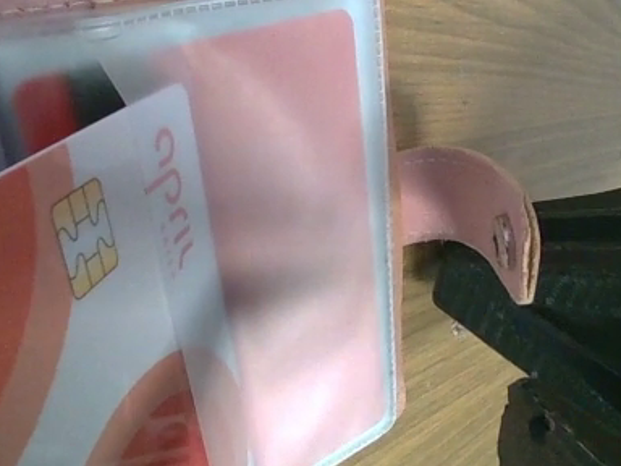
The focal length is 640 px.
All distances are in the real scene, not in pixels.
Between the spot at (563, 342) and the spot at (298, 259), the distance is seven centimetres.
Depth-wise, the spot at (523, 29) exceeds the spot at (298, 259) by six centimetres.
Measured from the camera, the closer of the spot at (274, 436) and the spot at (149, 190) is the spot at (149, 190).
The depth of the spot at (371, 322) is thirteen centimetres.
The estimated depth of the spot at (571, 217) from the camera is fourteen centimetres.
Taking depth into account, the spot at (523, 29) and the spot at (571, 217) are five centimetres apart.
